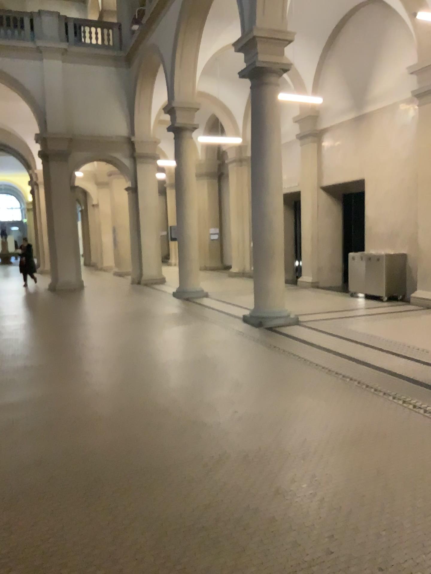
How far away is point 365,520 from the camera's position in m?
2.63

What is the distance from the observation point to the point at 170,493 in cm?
295

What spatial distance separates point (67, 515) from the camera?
276 cm

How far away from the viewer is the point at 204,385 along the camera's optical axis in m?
4.98

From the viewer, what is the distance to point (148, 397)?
4695 mm

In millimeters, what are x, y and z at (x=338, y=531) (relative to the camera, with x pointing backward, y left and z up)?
(-2539, -656, -1323)

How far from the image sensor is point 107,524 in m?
2.66

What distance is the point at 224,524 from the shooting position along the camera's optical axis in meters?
2.62

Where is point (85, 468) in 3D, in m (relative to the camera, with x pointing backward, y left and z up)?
(-3.30, 0.88, -1.29)

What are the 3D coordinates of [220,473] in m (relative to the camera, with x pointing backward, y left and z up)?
(-3.18, -0.04, -1.27)

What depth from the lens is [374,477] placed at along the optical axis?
3.07 meters

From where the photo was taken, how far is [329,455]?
3395 mm

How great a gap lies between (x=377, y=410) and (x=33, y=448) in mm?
2843

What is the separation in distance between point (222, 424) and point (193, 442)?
0.40 metres
